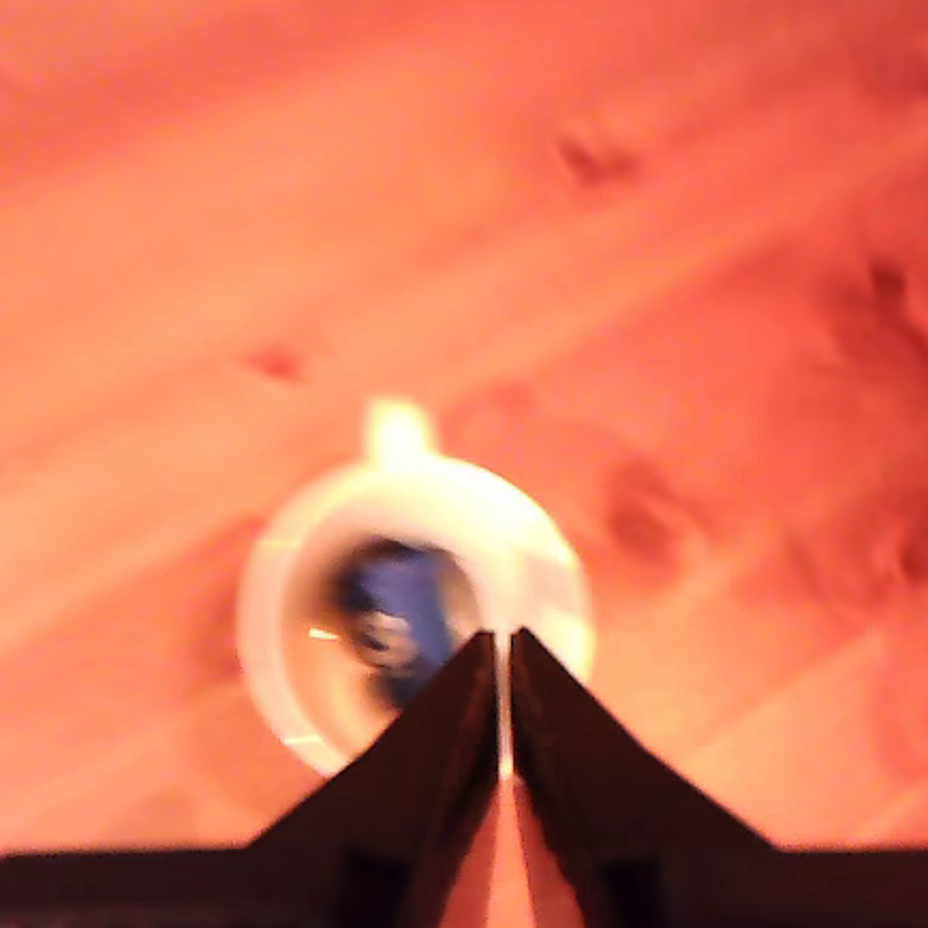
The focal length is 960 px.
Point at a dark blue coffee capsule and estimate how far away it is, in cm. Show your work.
Pixel: (392, 582)
Opposite edges: (351, 627), (444, 618)
Size in the image = sqrt((444 - 351)**2 + (627 - 618)**2) = 93 px
Actual size ~ 2.9 cm
Depth = focal length * actual size / size in the image = 960 * 2.9 / 93 = 29.9 cm
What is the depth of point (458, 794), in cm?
8.6
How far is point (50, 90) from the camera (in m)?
0.372
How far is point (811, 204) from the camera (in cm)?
40.0
